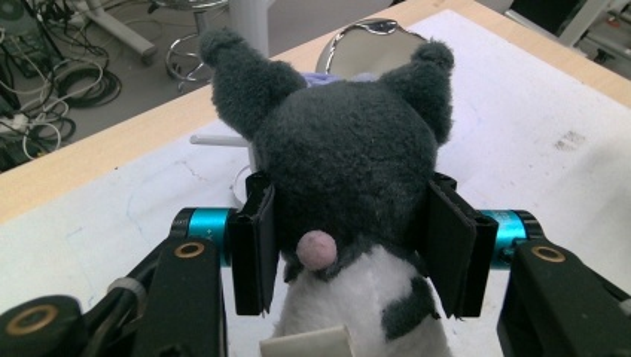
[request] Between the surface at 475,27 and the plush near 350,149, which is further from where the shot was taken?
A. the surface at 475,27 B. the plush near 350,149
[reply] A
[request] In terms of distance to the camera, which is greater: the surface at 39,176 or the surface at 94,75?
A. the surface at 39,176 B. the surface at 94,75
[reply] B
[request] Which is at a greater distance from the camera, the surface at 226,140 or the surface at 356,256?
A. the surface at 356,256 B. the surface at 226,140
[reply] B
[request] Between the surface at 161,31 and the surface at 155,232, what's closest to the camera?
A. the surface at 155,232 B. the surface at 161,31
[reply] A
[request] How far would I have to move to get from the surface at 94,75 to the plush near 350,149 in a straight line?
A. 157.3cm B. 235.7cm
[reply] A
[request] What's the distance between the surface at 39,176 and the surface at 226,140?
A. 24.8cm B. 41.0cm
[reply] A
